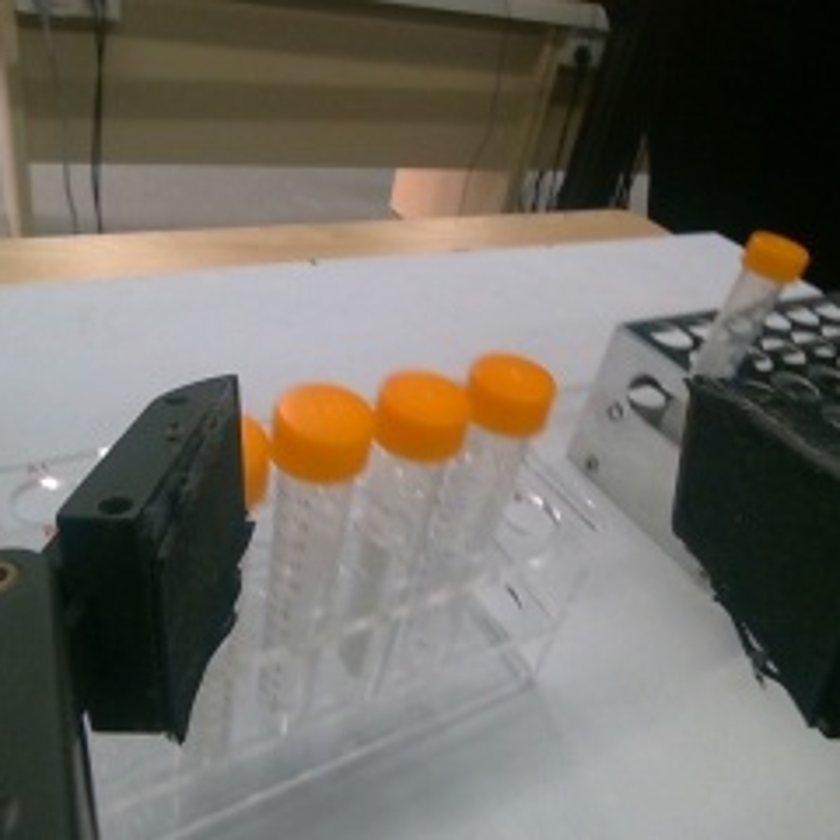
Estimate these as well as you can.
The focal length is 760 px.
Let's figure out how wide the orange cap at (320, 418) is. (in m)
0.018
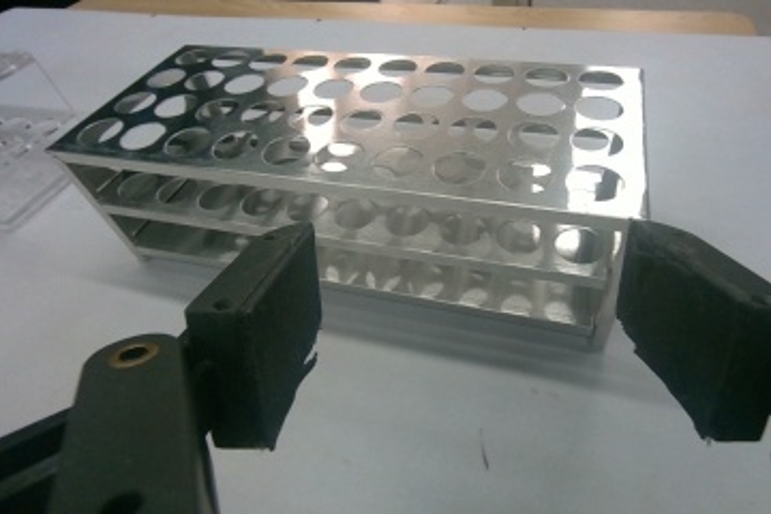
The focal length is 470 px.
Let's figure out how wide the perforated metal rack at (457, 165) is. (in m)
0.116
